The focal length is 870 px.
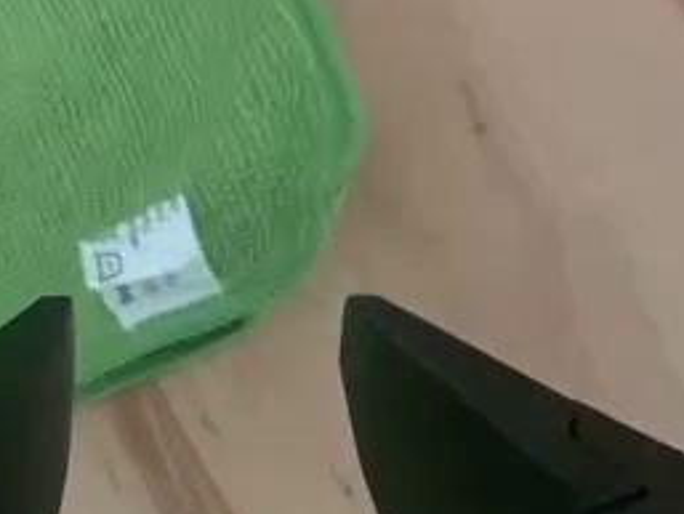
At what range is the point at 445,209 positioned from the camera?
0.181 meters

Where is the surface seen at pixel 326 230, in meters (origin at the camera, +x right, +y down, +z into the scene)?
(-0.004, -0.005, 0.177)

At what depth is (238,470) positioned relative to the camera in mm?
178

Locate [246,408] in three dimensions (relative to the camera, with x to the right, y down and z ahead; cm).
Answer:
(-2.0, 3.1, 17.8)

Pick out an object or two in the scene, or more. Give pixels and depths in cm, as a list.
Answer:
- white label [153, 262]: 17.1 cm

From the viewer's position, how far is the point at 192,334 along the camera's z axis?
0.569 ft

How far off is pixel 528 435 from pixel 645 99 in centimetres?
12.6

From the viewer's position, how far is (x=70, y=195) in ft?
0.564

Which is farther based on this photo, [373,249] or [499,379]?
[373,249]

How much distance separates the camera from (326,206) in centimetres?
17.6

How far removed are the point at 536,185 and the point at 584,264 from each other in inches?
0.70

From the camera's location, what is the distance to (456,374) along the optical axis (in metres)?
0.088

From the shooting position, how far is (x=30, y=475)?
76 millimetres

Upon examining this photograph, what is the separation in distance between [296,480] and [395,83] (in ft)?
0.270

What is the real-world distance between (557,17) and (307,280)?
72 mm

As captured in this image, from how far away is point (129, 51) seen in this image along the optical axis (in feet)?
0.565

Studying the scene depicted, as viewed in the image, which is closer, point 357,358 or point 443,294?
point 357,358
